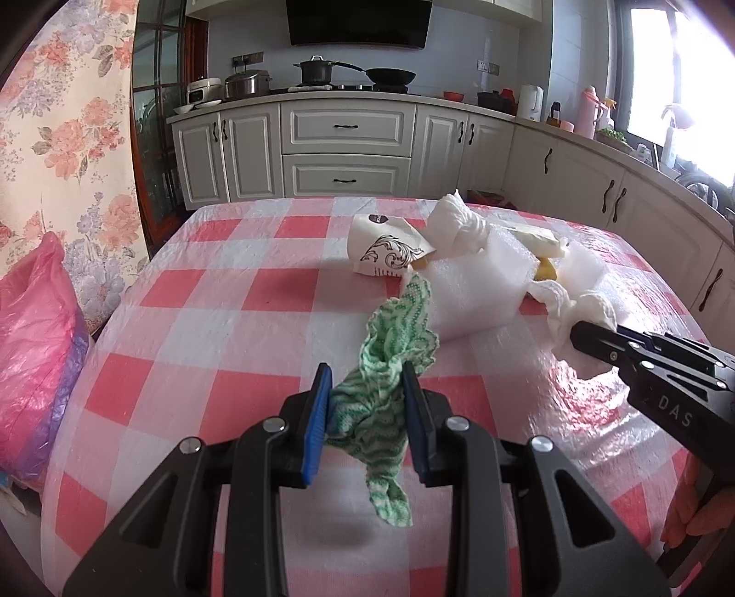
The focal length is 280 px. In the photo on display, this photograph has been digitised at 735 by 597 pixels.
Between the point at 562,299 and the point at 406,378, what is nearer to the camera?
the point at 406,378

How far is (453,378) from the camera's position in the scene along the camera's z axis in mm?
168

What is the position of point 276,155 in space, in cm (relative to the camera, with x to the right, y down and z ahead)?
(-52.1, -84.8, 142.9)

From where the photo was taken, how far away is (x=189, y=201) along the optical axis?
1.58 metres

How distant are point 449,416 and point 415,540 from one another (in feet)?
0.26

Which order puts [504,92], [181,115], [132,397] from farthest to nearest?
1. [504,92]
2. [181,115]
3. [132,397]

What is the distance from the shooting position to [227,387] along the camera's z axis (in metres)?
0.15

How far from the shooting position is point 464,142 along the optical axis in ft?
4.43

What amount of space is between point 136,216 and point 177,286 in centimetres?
44.4

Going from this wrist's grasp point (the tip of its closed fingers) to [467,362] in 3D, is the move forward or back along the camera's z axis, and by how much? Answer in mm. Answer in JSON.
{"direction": "forward", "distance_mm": 48}

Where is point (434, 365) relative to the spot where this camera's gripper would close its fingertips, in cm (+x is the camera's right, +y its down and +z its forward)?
(4.4, 0.6, 4.5)

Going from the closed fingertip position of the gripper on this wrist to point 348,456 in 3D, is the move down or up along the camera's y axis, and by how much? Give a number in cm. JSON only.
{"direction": "down", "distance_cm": 4.4}

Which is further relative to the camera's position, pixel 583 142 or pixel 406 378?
pixel 583 142

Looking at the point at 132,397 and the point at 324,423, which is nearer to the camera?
the point at 324,423

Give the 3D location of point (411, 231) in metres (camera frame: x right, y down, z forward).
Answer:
(0.035, -0.054, 0.213)

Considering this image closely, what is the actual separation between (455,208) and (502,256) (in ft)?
0.18

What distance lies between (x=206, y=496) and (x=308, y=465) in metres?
0.03

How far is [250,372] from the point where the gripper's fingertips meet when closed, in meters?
0.08

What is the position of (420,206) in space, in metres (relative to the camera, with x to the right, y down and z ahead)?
(0.073, -0.131, 0.367)

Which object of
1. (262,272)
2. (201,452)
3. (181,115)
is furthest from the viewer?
(181,115)

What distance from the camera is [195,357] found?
169 millimetres

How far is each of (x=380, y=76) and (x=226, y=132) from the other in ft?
3.14

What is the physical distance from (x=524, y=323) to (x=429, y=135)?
4.875 feet

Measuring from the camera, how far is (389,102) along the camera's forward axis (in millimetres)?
1235

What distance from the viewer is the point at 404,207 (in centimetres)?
36.3

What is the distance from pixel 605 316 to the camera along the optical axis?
125mm

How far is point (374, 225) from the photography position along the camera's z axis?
0.692ft
